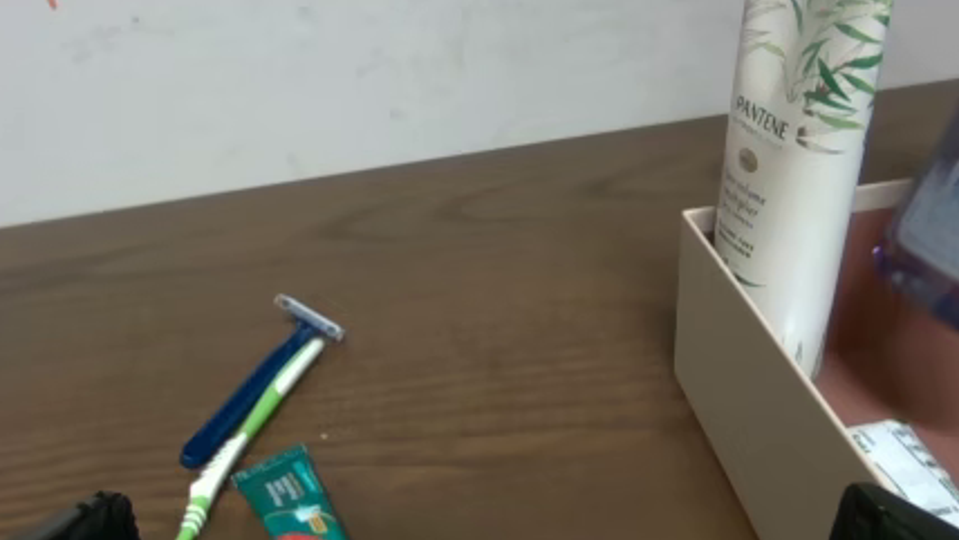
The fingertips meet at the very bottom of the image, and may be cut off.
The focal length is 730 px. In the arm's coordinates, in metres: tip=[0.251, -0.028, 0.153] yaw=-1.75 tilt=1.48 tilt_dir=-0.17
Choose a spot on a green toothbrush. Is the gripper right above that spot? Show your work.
Green toothbrush: at (209, 480)
Going straight down, the gripper lands: below the picture
Gap right in the picture: about -0.129 m
Gap up in the picture: about 0.162 m
Picture right, in the arm's axes = (cos(yaw), sin(yaw)) = (cos(-1.75), sin(-1.75)) = (-0.178, -0.984)
Picture up, in the arm's axes = (-sin(yaw), cos(yaw)) = (0.984, -0.178)
Move = gap right * picture right + gap up * picture up = -0.129 * (-0.178, -0.984) + 0.162 * (0.984, -0.178) = (0.182, 0.098) m
Target = tip + move = (0.251, -0.028) + (0.182, 0.098) = (0.433, 0.070) m
Distance to move = sqrt(0.182^2 + 0.098^2) = 0.207 m
Lined up (within 0.02 m)? 0.207 >= 0.02, so no
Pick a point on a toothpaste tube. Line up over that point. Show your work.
Toothpaste tube: at (285, 491)
Going straight down, the gripper lands: below the picture
Gap right in the picture: about -0.091 m
Gap up in the picture: about 0.151 m
Picture right, in the arm's axes = (cos(yaw), sin(yaw)) = (cos(-1.75), sin(-1.75)) = (-0.178, -0.984)
Picture up, in the arm's axes = (-sin(yaw), cos(yaw)) = (0.984, -0.178)
Move = gap right * picture right + gap up * picture up = -0.091 * (-0.178, -0.984) + 0.151 * (0.984, -0.178) = (0.165, 0.063) m
Target = tip + move = (0.251, -0.028) + (0.165, 0.063) = (0.416, 0.035) m
Distance to move = sqrt(0.165^2 + 0.063^2) = 0.177 m
Lined up before the move (within 0.02 m)? 0.177 >= 0.02, so no
